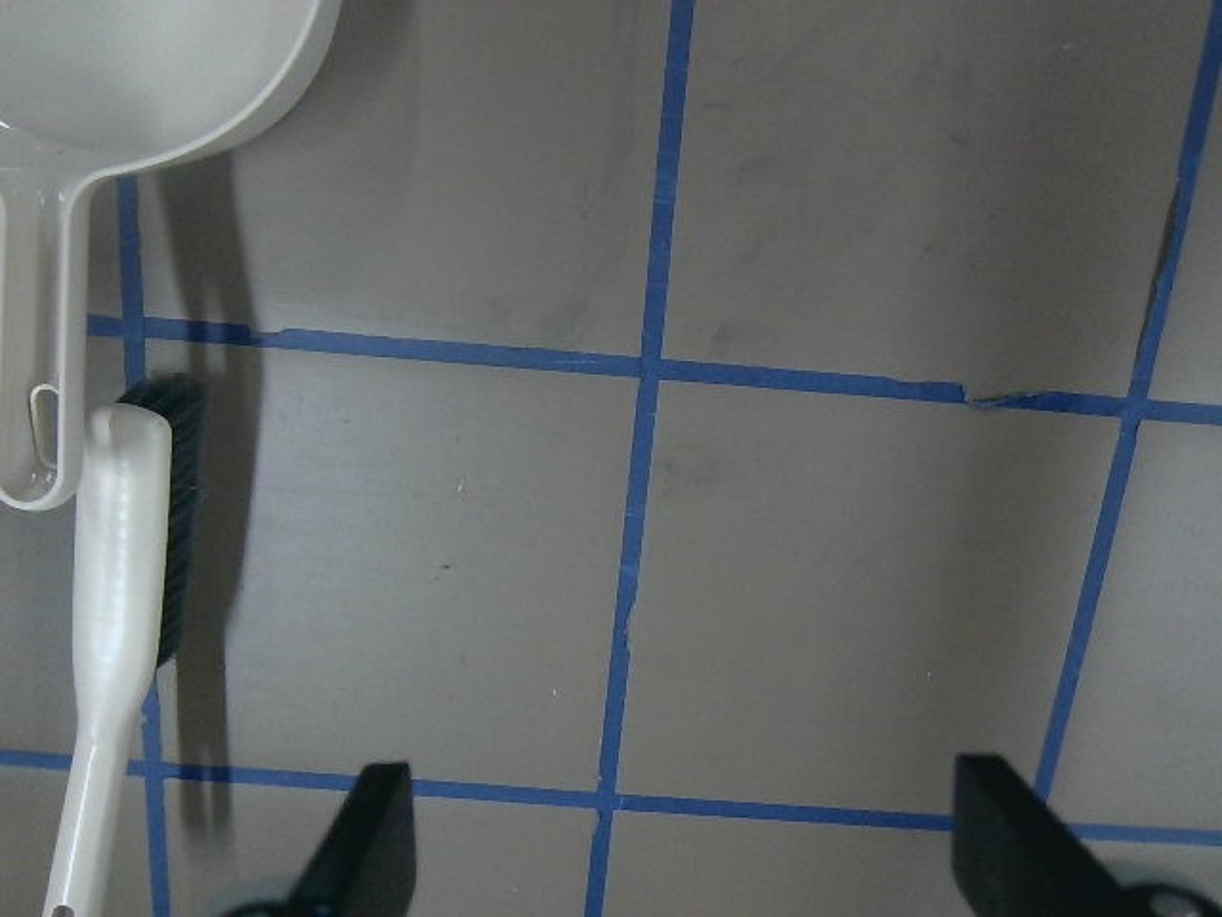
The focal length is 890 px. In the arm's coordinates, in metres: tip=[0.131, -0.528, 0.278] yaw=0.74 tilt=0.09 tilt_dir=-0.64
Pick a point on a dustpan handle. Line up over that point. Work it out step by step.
Dustpan handle: at (44, 218)
Where the gripper would land: (634, 472)
Offset right in the picture ≈ -0.224 m
Offset up in the picture ≈ 0.119 m
Picture right, in the arm's axes = (cos(yaw), sin(yaw)) = (cos(0.74), sin(0.74)) = (0.738, 0.674)
Picture up, in the arm's axes = (-sin(yaw), cos(yaw)) = (-0.674, 0.738)
Move = offset right * picture right + offset up * picture up = -0.224 * (0.738, 0.674) + 0.119 * (-0.674, 0.738) = (-0.246, -0.063) m
Target = tip + move = (0.131, -0.528) + (-0.246, -0.063) = (-0.115, -0.591) m
Length of the move = sqrt((-0.246)^2 + (-0.063)^2) = 0.254 m
Already lined up (within 0.02 m)? 0.254 >= 0.02, so no
